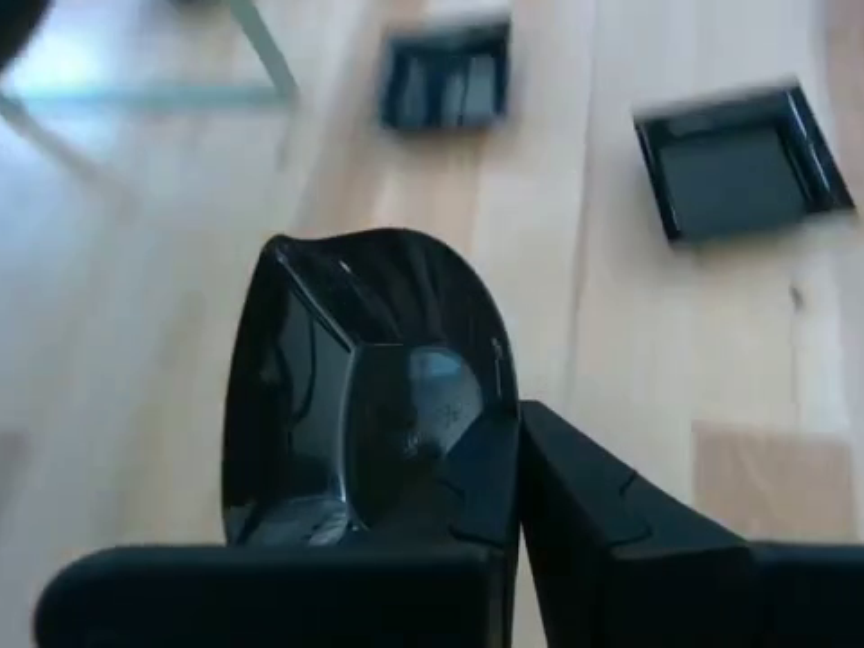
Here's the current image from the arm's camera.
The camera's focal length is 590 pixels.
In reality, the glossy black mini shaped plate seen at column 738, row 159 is 6.2 centimeters wide.
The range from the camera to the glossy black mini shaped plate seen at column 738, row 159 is 22.1 centimeters.
